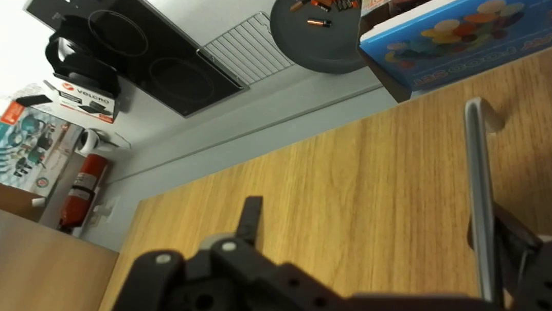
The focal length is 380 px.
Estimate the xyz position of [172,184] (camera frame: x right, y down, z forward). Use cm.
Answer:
(-33.5, 9.3, 123.9)

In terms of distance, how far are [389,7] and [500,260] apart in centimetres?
51.9

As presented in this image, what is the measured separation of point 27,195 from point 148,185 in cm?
40.2

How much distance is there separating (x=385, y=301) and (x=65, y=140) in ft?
5.06

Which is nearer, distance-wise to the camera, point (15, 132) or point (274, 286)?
point (274, 286)

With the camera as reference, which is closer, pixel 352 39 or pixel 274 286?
pixel 274 286

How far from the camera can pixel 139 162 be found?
57.37 inches

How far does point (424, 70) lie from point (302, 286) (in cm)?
62.8

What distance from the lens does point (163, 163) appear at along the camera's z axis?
1327mm

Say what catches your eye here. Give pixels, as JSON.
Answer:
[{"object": "door", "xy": [349, 182]}, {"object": "handle", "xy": [480, 182]}]

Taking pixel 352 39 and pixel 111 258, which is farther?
pixel 352 39

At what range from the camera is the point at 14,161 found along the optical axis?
130.8 cm

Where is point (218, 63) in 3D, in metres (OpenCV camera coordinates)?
(-0.146, -0.237, 0.981)

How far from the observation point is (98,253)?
0.43 metres

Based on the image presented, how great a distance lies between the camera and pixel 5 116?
1346 millimetres

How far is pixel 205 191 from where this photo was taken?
1.272ft

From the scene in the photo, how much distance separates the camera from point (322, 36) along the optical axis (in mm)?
820

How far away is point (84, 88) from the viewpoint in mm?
1083
